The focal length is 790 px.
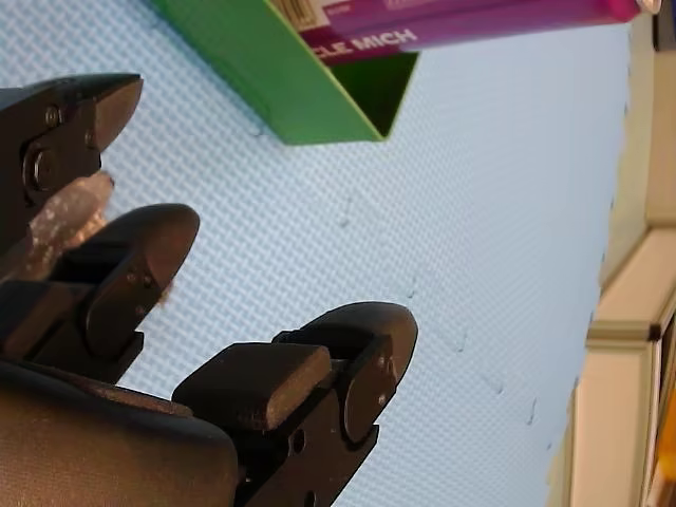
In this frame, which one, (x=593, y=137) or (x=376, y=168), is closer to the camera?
(x=376, y=168)

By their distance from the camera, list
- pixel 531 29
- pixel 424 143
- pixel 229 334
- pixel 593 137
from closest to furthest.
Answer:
pixel 531 29
pixel 229 334
pixel 424 143
pixel 593 137

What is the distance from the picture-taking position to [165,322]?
0.756ft

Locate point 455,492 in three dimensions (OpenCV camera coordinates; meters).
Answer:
(0.076, 0.135, 0.348)

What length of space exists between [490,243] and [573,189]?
0.365 feet

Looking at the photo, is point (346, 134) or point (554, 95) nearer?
point (346, 134)

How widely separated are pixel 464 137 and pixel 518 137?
5.5cm

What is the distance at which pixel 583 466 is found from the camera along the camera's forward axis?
3.565 ft

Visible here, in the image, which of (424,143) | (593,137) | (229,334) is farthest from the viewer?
(593,137)

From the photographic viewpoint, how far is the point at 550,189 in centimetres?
42.0

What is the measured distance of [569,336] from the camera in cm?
44.3

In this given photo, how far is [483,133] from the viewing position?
364 millimetres

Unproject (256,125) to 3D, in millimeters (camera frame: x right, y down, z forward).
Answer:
(-15, -33, 258)

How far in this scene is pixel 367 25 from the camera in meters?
0.209

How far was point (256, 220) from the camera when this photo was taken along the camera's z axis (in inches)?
10.14

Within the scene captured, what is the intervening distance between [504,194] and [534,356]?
0.322ft

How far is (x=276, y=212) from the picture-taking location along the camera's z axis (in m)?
0.264

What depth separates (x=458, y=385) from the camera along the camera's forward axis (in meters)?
0.347

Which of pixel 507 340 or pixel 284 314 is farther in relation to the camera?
pixel 507 340

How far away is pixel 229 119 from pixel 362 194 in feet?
0.232

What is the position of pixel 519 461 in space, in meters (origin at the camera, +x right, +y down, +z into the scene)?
(0.124, 0.137, 0.397)

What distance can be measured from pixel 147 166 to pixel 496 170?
0.207 metres

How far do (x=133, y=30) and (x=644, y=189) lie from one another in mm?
1270
